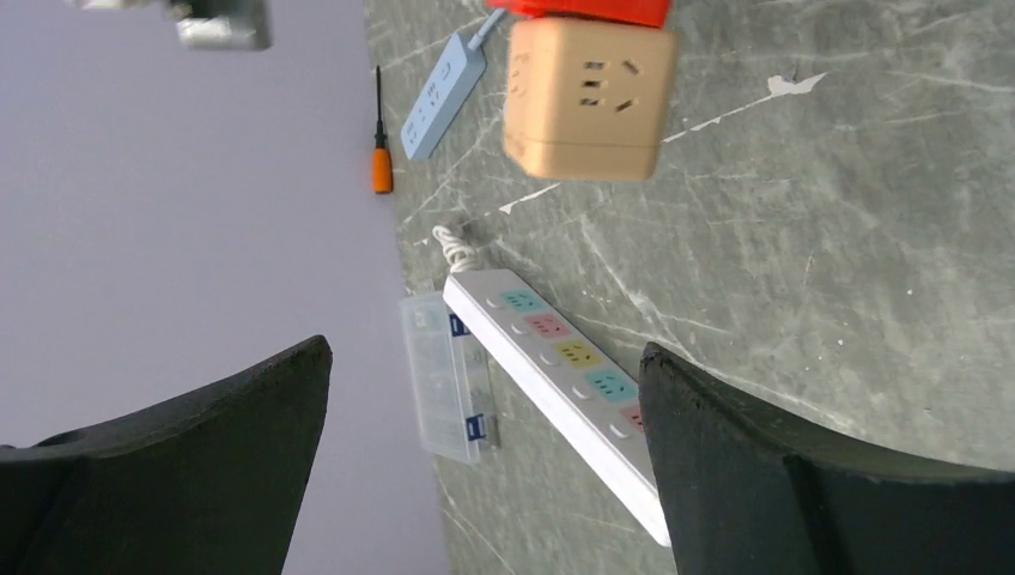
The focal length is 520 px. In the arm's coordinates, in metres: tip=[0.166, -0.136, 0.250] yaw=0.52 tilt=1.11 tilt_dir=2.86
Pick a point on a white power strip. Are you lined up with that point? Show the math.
White power strip: pixel (583, 392)
Going straight down, the gripper lands at: (847, 278)
Error right in the image: about -0.143 m
Error up in the image: about -0.101 m
Image right, in the arm's axes = (cos(yaw), sin(yaw)) = (cos(0.52), sin(0.52)) = (0.868, 0.497)
Image up, in the arm's axes = (-sin(yaw), cos(yaw)) = (-0.497, 0.868)
Move = error right * image right + error up * image up = -0.143 * (0.868, 0.497) + (-0.101) * (-0.497, 0.868) = (-0.074, -0.159) m
New position = tip + move = (0.166, -0.136) + (-0.074, -0.159) = (0.092, -0.295) m
Distance to move = sqrt((-0.074)^2 + (-0.159)^2) = 0.175 m
Lined up (within 0.02 m)? 0.175 >= 0.02, so no
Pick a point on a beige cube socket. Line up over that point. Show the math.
Beige cube socket: pixel (590, 68)
Going straight down, the gripper lands at: (847, 278)
Error right in the image: about -0.025 m
Error up in the image: about 0.089 m
Image right, in the arm's axes = (cos(yaw), sin(yaw)) = (cos(0.52), sin(0.52)) = (0.868, 0.497)
Image up, in the arm's axes = (-sin(yaw), cos(yaw)) = (-0.497, 0.868)
Move = error right * image right + error up * image up = -0.025 * (0.868, 0.497) + 0.089 * (-0.497, 0.868) = (-0.066, 0.065) m
New position = tip + move = (0.166, -0.136) + (-0.066, 0.065) = (0.100, -0.071) m
Distance to move = sqrt((-0.066)^2 + 0.065^2) = 0.093 m
Lined up already (within 0.02 m)? 0.093 >= 0.02, so no
